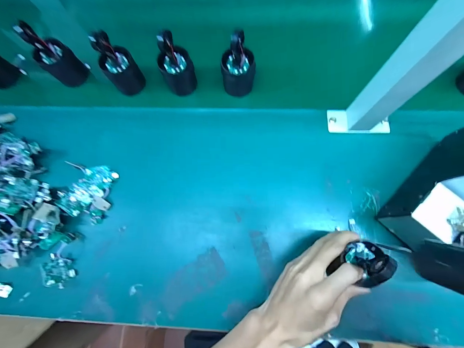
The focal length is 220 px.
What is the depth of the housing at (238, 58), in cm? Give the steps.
Endpoints: (233, 31), (245, 95)
True size ≈ 10.5 cm
Size in pixels = √((245 - 233)² + (95 - 31)²) = 65 px
Distance = focal length · true size / size in pixels = 220 · 10.5 / 65 = 35.5 cm
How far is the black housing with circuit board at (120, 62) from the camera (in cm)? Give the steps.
Endpoints: (94, 31), (137, 93)
True size ≈ 12.9 cm
Size in pixels = √((137 - 94)² + (93 - 31)²) = 75 px
Distance = focal length · true size / size in pixels = 220 · 12.9 / 75 = 37.8 cm
